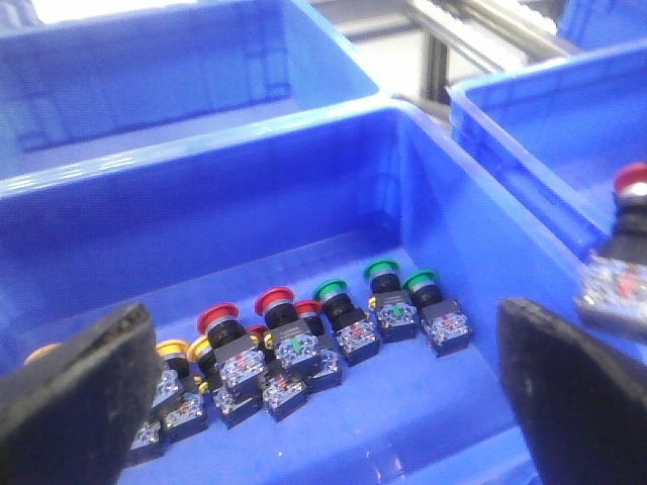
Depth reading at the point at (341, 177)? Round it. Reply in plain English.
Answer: About 51 cm.
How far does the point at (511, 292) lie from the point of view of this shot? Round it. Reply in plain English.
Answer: I'd say 39 cm.
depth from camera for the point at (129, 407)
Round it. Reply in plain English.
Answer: 9 cm from the camera.
